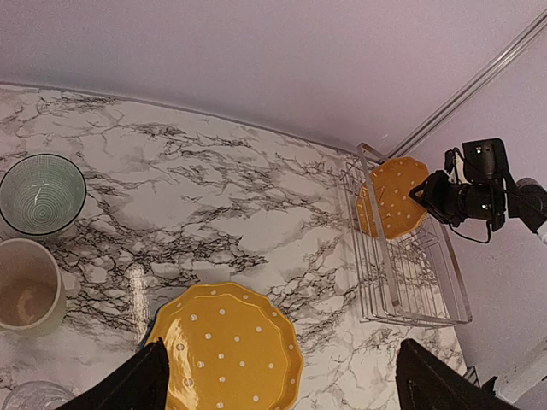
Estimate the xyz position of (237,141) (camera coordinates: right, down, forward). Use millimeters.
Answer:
(-85, -141, 573)

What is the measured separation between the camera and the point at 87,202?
334 millimetres

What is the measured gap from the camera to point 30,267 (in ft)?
0.715

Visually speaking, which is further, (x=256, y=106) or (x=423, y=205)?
(x=256, y=106)

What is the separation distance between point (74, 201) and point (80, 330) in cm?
15.4

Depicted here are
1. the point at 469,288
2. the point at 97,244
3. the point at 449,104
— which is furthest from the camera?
the point at 449,104

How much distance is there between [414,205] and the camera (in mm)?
528

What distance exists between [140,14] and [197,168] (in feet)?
0.945

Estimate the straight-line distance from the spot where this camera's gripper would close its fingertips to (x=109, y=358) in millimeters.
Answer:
275

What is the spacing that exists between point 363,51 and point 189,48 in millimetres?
362

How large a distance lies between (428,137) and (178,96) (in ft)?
2.481

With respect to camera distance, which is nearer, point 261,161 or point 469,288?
point 261,161

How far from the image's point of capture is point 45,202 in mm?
291

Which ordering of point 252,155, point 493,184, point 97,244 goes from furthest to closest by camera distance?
point 252,155, point 493,184, point 97,244

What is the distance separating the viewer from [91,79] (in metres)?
0.424

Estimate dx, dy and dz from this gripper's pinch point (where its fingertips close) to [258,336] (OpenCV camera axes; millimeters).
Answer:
(-27, 107, 249)

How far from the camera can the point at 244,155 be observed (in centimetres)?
56.1

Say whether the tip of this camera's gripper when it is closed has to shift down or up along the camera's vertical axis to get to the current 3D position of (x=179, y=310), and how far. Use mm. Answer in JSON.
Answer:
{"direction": "down", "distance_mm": 62}

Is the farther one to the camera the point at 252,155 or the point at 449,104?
the point at 449,104

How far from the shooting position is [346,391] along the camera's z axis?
39.1 centimetres

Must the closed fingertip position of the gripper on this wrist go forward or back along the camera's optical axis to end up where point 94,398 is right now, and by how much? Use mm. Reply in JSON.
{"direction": "back", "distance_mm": 40}

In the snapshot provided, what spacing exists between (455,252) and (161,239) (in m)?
0.773

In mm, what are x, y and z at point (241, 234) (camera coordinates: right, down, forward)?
(-60, 38, 455)

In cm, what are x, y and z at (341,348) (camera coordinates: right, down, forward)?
(10.4, 22.8, 43.5)

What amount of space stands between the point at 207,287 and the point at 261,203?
0.715 ft

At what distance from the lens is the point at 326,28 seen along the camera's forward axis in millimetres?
476

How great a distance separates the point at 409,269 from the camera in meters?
0.680
